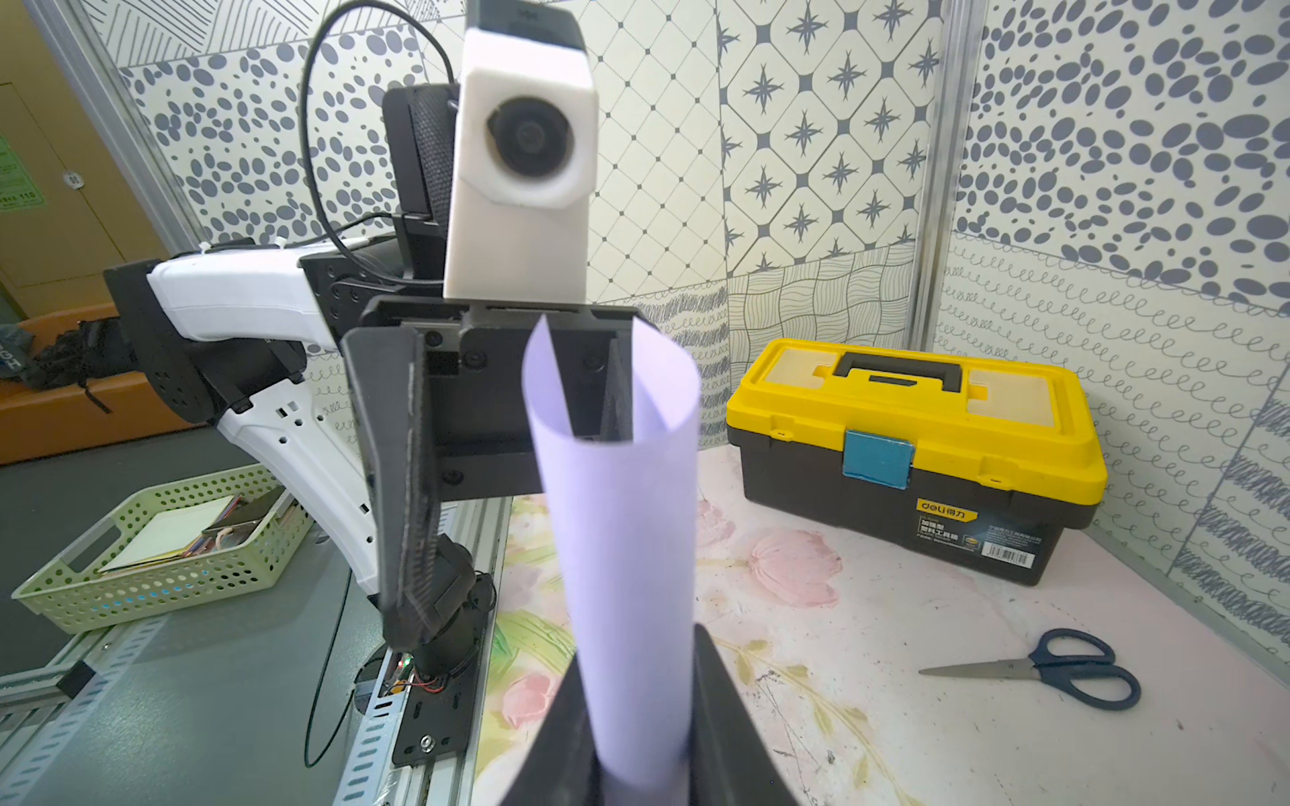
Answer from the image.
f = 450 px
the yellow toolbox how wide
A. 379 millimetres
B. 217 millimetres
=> B. 217 millimetres
